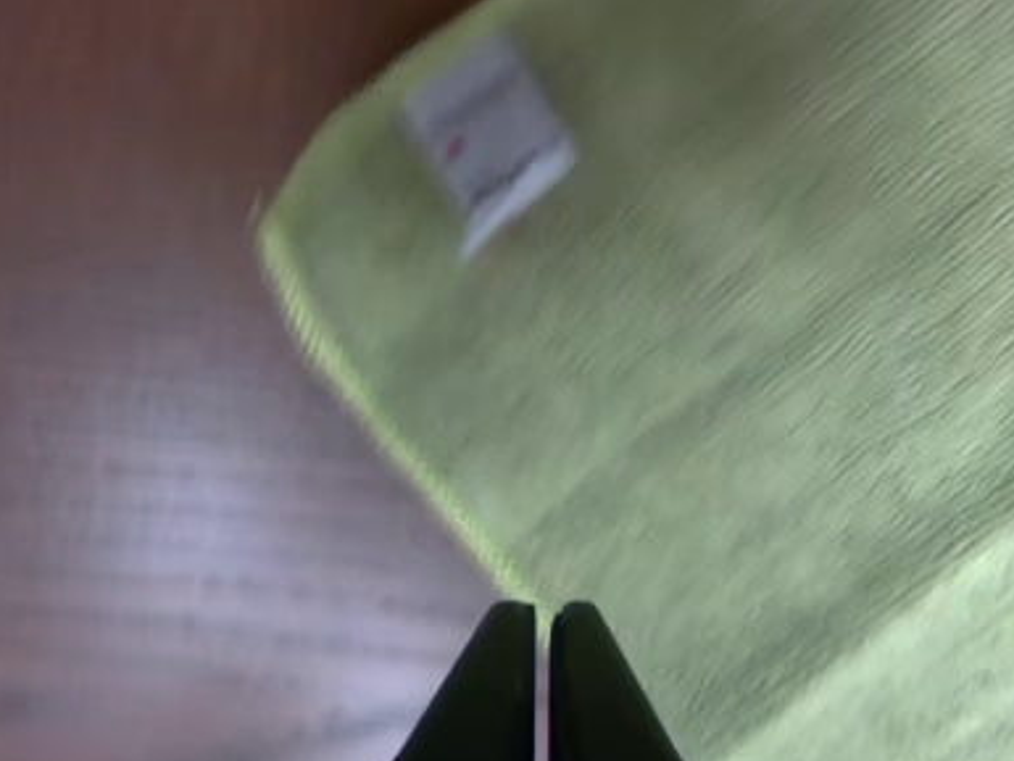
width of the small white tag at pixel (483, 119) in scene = 2.2 cm
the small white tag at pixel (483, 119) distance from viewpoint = 15.0 cm
